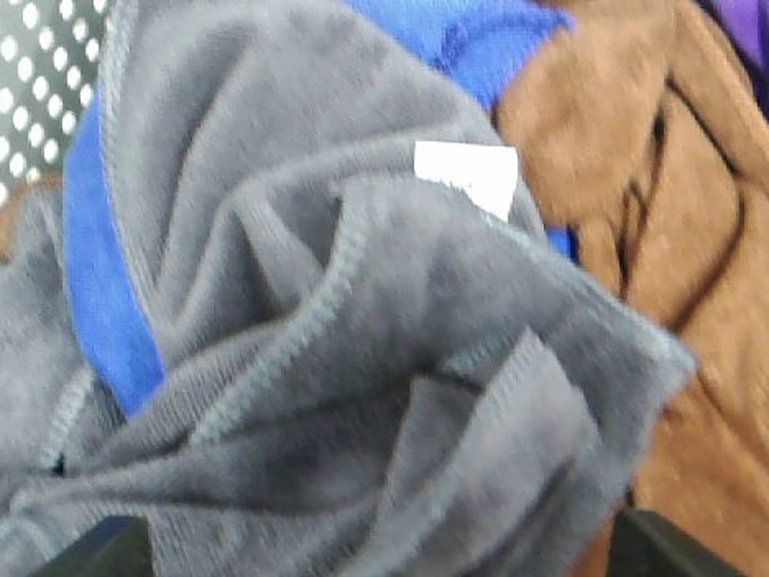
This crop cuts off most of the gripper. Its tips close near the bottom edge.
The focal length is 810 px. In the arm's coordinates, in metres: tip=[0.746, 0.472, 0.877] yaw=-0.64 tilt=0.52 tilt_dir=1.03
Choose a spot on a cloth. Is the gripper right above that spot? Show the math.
Cloth: pixel (396, 423)
Where the gripper would land: (376, 572)
Gap right in the picture ~ 0.002 m
Gap up in the picture ~ 0.028 m
Picture right, in the arm's axes = (cos(yaw), sin(yaw)) = (cos(-0.64), sin(-0.64)) = (0.802, -0.597)
Picture up, in the arm's axes = (-sin(yaw), cos(yaw)) = (0.597, 0.802)
Move = gap right * picture right + gap up * picture up = 0.002 * (0.802, -0.597) + 0.028 * (0.597, 0.802) = (0.018, 0.021) m
New position = tip + move = (0.746, 0.472) + (0.018, 0.021) = (0.764, 0.493) m
Length of the move = sqrt(0.018**2 + 0.021**2) = 0.028 m
Lined up (within 0.02 m)? 0.028 >= 0.02, so no
